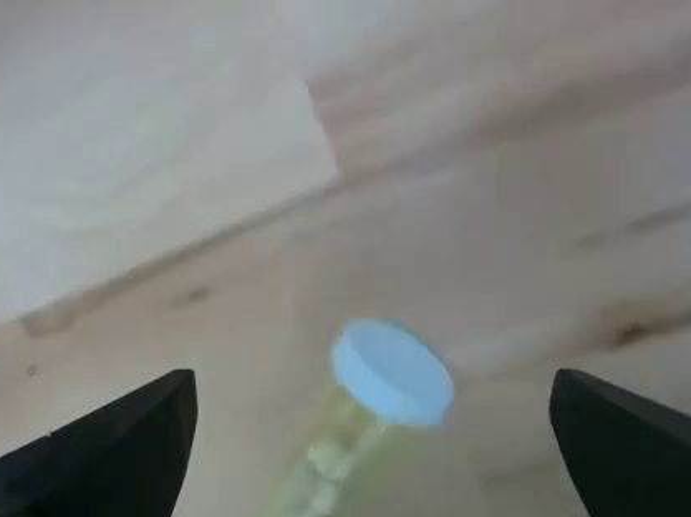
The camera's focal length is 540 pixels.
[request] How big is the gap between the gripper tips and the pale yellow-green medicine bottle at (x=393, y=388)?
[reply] 0.9 in.
